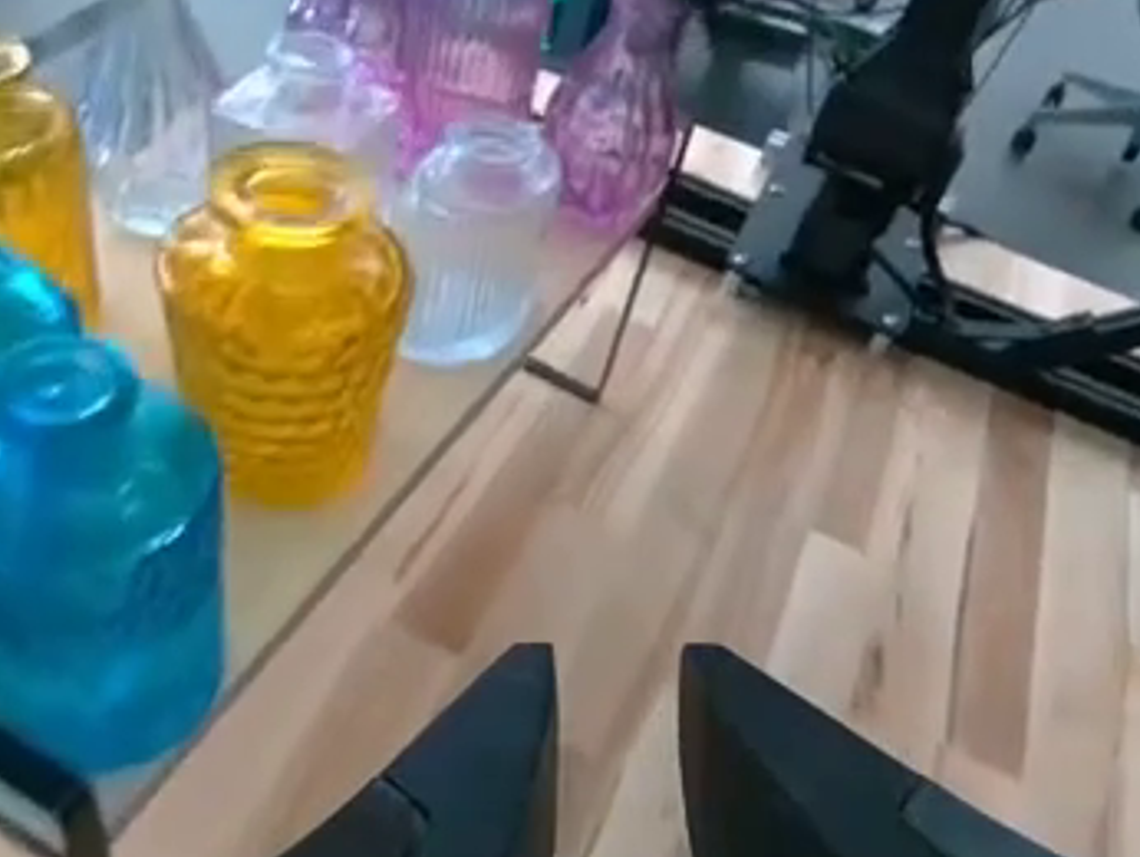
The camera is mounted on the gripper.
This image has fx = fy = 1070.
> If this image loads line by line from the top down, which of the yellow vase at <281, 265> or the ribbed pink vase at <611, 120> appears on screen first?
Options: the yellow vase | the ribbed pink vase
the ribbed pink vase
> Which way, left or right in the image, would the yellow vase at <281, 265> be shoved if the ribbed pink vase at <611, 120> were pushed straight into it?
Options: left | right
left
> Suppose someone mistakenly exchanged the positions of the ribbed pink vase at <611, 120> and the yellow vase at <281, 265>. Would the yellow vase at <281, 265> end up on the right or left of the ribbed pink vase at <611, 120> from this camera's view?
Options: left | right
right
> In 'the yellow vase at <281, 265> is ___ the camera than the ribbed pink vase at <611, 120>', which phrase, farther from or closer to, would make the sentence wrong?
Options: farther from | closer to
farther from
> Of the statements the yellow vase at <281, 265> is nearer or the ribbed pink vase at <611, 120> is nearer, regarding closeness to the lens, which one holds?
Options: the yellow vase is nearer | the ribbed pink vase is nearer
the yellow vase is nearer
